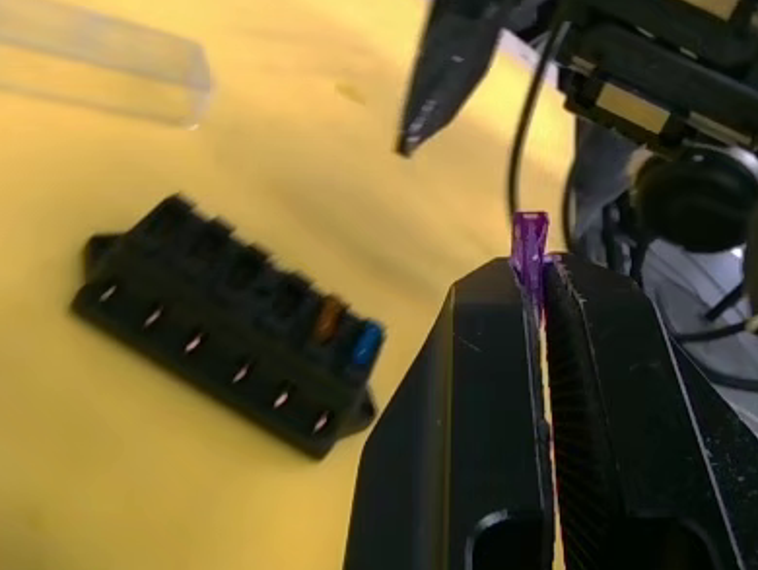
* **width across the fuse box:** 4.6 centimeters
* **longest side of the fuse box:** 10.6 centimeters
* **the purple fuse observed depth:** 10.1 centimeters
